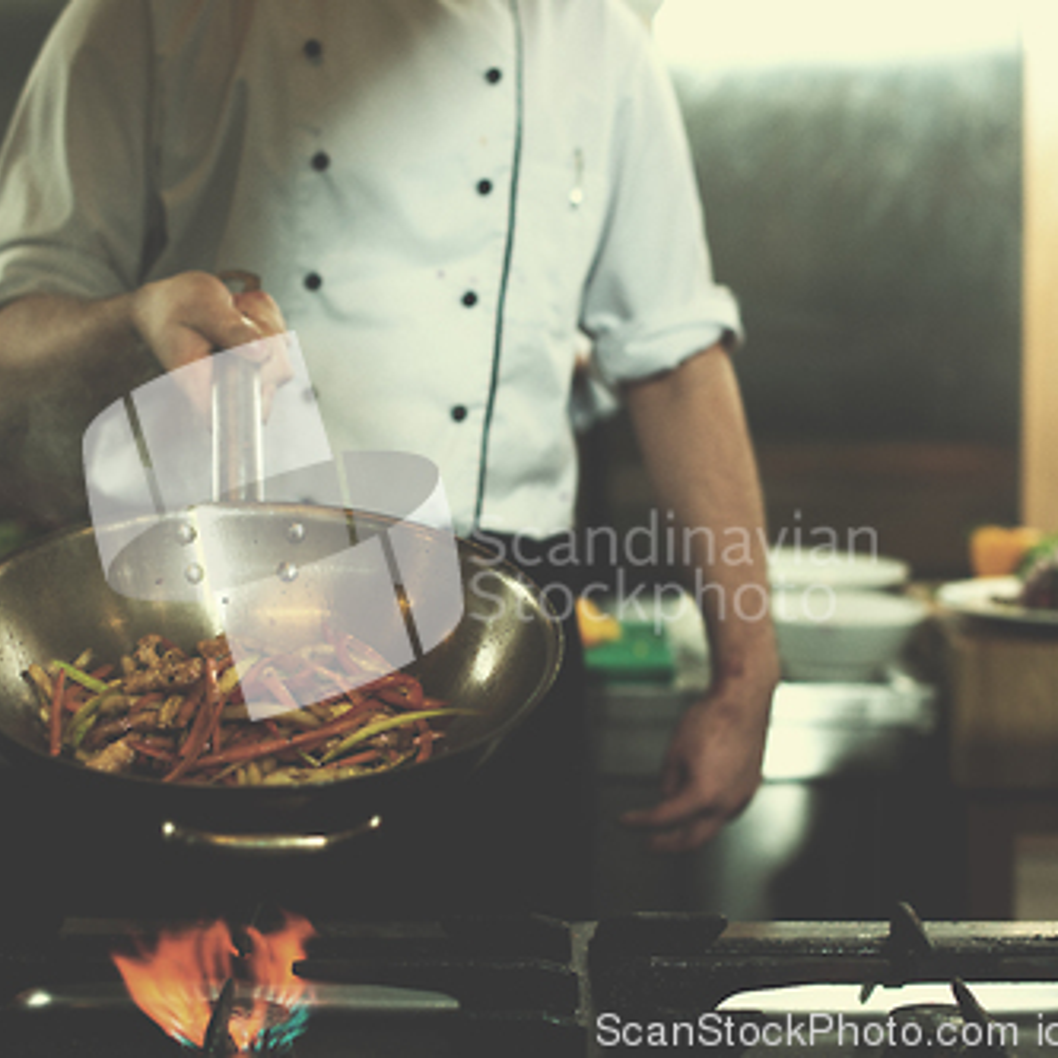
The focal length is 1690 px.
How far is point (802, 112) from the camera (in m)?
1.685
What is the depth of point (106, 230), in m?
1.228
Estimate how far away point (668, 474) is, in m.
1.311
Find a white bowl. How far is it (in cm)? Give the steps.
Pixel: (840, 633)
Edge pixels: (776, 633), (922, 621)
Span in the image = sqrt((922 - 776)^2 + (633 - 621)^2) = 146 px
Physical span ≈ 13.7 cm
Distance from the camera = focal length * physical span / span in the image = 1690 * 13.7 / 146 = 158.6 cm
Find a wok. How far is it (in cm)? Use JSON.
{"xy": [278, 598], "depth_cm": 107.5}
